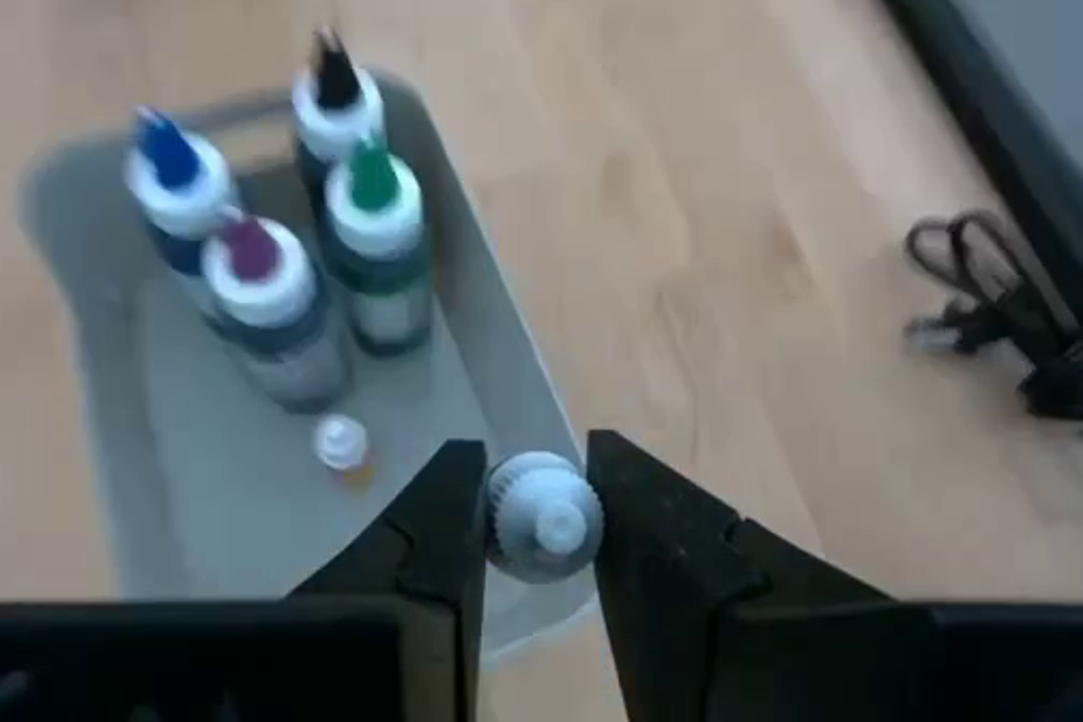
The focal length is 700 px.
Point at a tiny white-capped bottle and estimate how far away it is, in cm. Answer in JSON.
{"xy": [340, 448], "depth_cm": 25.4}
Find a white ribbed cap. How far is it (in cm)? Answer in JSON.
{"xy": [542, 512], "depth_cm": 8.8}
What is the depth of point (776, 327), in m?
0.308
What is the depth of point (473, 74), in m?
0.352
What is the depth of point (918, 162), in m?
0.348
